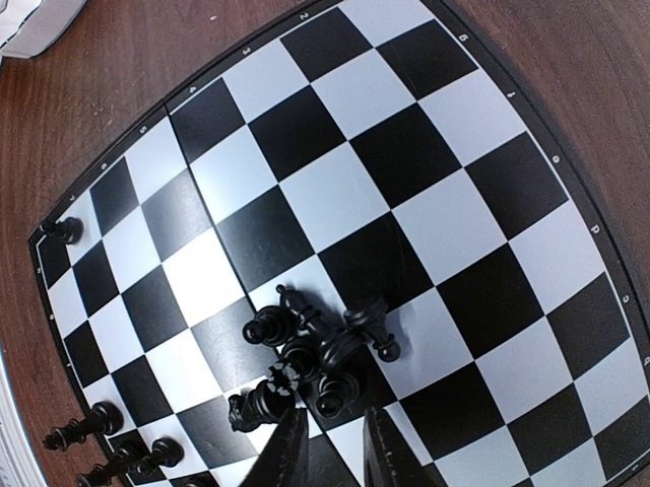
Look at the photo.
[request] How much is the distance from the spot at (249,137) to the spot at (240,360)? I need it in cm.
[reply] 9
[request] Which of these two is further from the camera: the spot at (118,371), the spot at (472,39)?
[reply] spot at (118,371)
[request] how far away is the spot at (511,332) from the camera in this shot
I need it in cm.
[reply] 11
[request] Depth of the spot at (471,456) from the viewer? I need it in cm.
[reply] 11
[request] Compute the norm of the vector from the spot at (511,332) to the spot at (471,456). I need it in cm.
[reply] 5
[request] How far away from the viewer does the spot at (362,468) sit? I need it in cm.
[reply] 12
